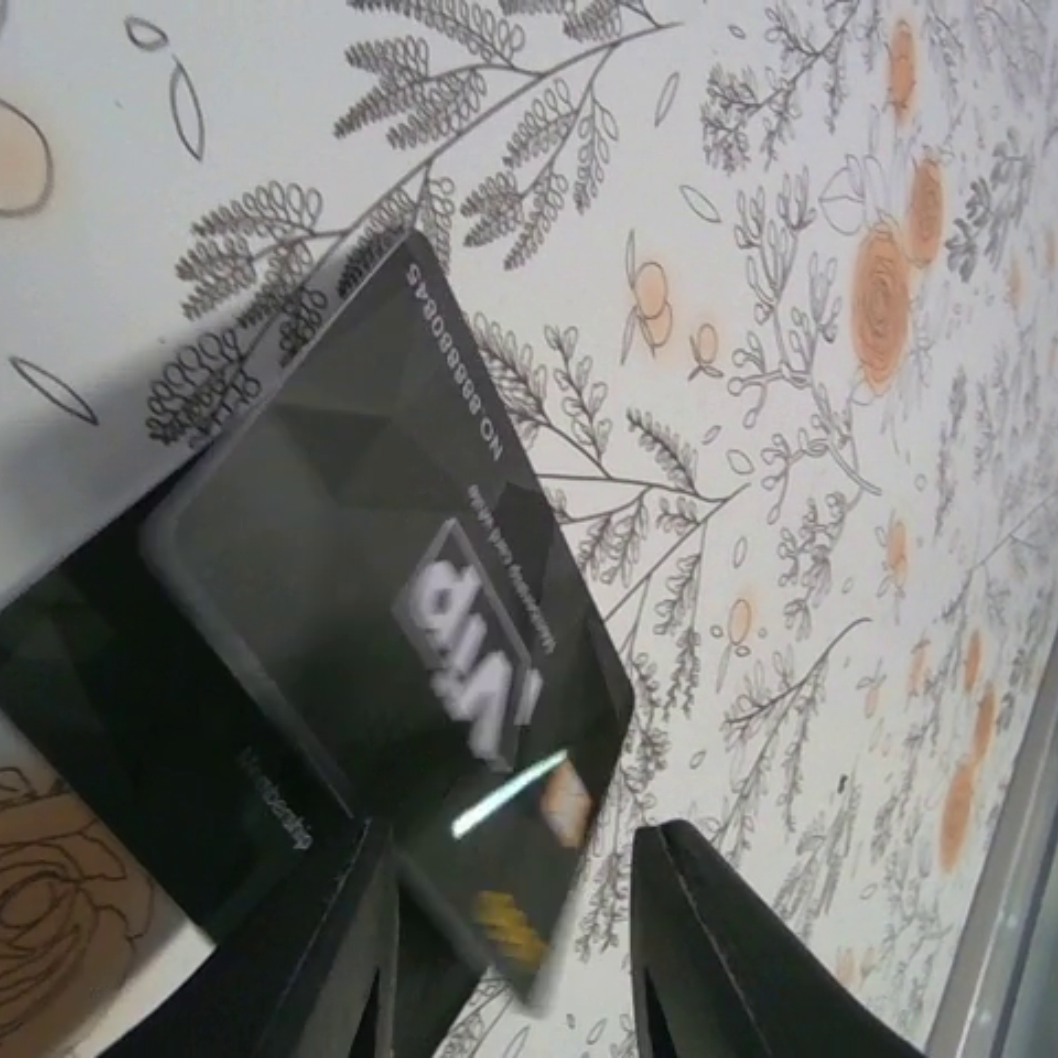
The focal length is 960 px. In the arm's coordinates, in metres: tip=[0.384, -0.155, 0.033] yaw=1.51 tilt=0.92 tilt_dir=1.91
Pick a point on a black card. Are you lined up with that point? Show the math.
Black card: at (400, 598)
Spot straight below the gripper: (392, 822)
Offset right in the image ≈ 0.002 m
Offset up in the image ≈ 0.025 m
Image right, in the arm's axes = (cos(yaw), sin(yaw)) = (cos(1.51), sin(1.51)) = (0.061, 0.998)
Image up, in the arm's axes = (-sin(yaw), cos(yaw)) = (-0.998, 0.061)
Move = offset right × image right + offset up × image up = 0.002 × (0.061, 0.998) + 0.025 × (-0.998, 0.061) = (-0.025, 0.004) m
New position = tip + move = (0.384, -0.155) + (-0.025, 0.004) = (0.359, -0.151) m
Distance to move = √((-0.025)² + 0.004²) = 0.025 m
Lined up (within 0.02 m)? 0.025 ≥ 0.02, so no
